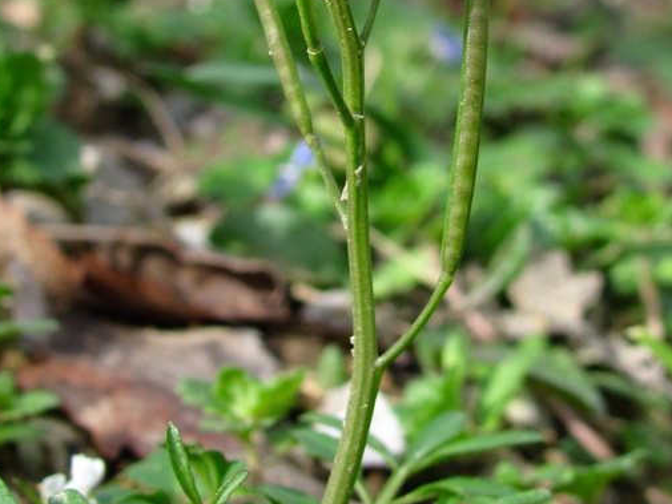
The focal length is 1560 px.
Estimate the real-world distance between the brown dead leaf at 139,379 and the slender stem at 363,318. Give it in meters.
0.054 m

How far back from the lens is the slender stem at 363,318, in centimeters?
9.0 cm

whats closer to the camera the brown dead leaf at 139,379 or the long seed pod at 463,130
the long seed pod

